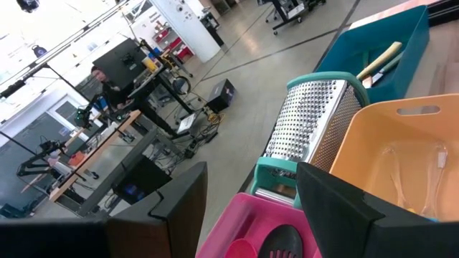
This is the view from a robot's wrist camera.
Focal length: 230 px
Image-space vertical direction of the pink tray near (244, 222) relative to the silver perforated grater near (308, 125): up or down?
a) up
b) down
b)
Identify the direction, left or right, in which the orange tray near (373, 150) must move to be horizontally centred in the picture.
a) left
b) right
a)
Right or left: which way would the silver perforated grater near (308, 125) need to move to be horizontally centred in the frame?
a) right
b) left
b)
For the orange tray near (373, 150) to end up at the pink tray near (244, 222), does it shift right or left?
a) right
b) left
b)
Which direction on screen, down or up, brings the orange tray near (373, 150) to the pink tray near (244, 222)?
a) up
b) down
b)
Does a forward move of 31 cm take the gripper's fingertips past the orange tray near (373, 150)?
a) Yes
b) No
a)
